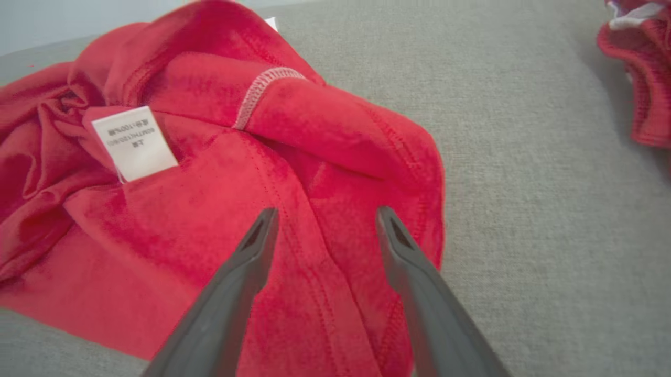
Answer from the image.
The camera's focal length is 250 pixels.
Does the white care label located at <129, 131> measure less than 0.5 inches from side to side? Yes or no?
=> No
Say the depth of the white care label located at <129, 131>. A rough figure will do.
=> 5 inches
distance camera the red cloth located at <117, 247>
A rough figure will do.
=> 5 inches
